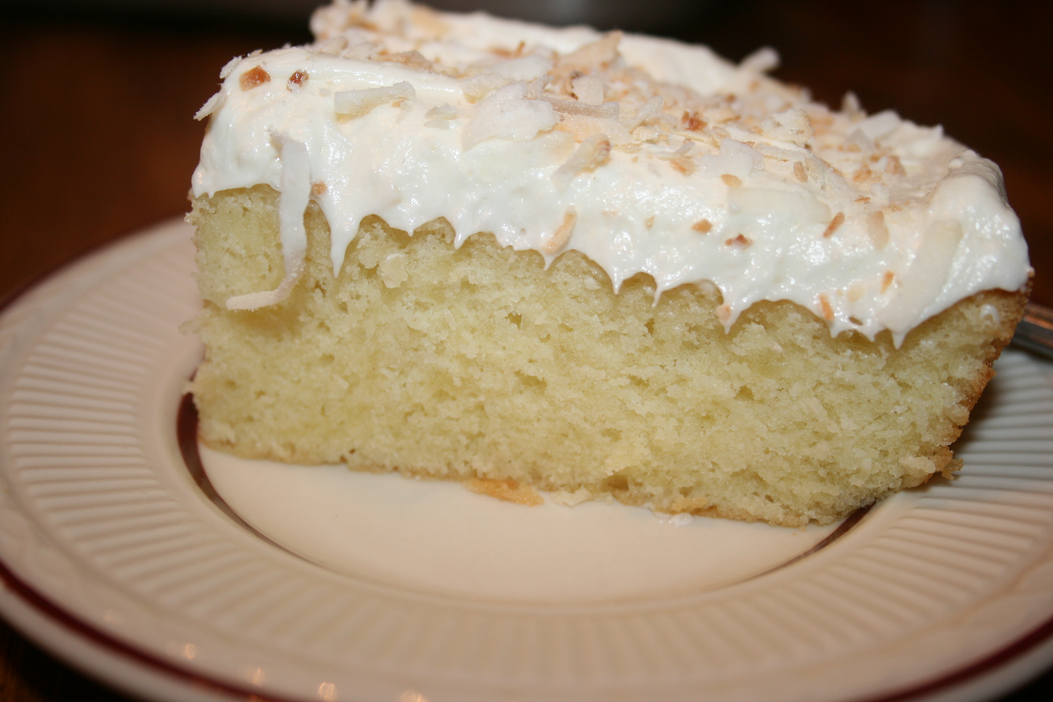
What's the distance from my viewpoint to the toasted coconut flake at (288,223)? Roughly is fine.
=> Approximately 14 cm.
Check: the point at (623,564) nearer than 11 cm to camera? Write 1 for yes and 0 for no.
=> 0
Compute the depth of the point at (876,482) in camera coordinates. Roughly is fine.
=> Approximately 14 cm.
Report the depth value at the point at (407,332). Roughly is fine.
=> Approximately 14 cm.
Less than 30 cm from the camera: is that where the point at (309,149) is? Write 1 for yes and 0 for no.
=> 1
